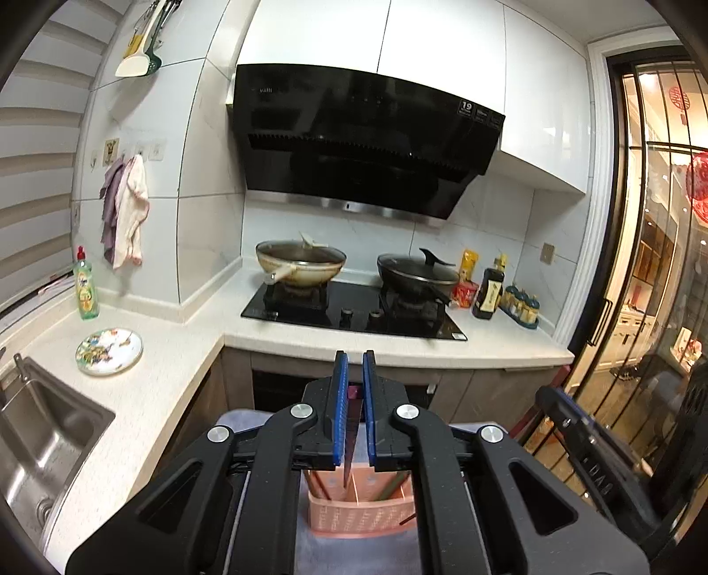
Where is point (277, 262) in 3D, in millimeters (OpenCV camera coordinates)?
(-236, -75, 810)

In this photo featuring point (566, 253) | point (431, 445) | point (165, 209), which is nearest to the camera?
point (431, 445)

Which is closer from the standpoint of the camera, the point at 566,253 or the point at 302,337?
the point at 302,337

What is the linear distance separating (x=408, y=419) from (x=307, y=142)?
0.968 m

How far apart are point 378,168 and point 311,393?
3.356 ft

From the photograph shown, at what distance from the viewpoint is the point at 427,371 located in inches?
31.35

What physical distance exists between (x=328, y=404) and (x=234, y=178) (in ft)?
3.549

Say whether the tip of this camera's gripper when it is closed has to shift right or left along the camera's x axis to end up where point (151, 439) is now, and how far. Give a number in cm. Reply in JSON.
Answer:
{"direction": "left", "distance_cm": 35.0}

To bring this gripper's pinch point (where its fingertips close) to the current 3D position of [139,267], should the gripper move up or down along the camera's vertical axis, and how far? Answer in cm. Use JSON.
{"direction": "up", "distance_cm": 9.2}

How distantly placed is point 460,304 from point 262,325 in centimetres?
86.6

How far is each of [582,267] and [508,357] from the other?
1.774 ft

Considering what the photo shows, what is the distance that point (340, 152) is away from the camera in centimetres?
91.9

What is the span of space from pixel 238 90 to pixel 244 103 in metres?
0.054

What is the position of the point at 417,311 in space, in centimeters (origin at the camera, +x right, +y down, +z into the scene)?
(23.5, 9.3, 101.2)

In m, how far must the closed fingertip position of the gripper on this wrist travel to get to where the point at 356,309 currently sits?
0.850

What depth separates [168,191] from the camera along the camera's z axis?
1.827 ft

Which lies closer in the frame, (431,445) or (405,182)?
(431,445)

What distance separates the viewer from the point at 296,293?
0.970 meters

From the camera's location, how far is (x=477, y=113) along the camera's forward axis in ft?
2.257

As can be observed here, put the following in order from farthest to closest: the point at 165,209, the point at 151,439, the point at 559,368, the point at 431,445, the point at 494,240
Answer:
the point at 494,240 → the point at 559,368 → the point at 165,209 → the point at 151,439 → the point at 431,445

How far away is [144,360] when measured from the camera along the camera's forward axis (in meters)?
0.486

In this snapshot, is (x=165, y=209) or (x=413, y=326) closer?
(x=165, y=209)

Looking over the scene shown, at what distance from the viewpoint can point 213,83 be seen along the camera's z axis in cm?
54.0

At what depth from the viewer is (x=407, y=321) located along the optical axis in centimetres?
94.8

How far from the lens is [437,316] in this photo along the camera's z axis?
0.993 m

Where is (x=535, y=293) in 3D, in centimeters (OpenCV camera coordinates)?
(91.7, 3.3, 116.8)

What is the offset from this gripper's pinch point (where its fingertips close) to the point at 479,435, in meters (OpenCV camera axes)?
(0.036, 0.008, -0.067)
